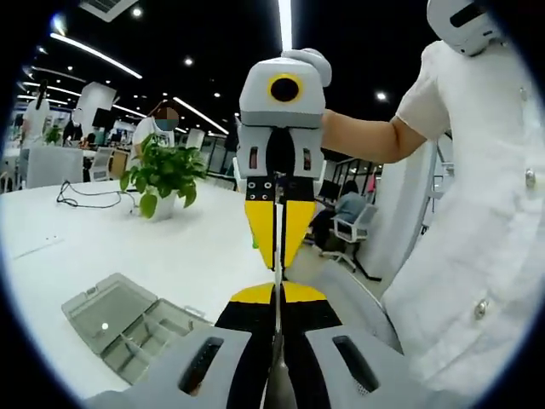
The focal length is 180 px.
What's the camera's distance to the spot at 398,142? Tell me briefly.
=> 11.5 inches.
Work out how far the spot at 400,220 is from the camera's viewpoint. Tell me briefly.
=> Roughly 70.7 inches from the viewpoint.
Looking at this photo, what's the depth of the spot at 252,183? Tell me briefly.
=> It's roughly 5.3 inches from the lens.
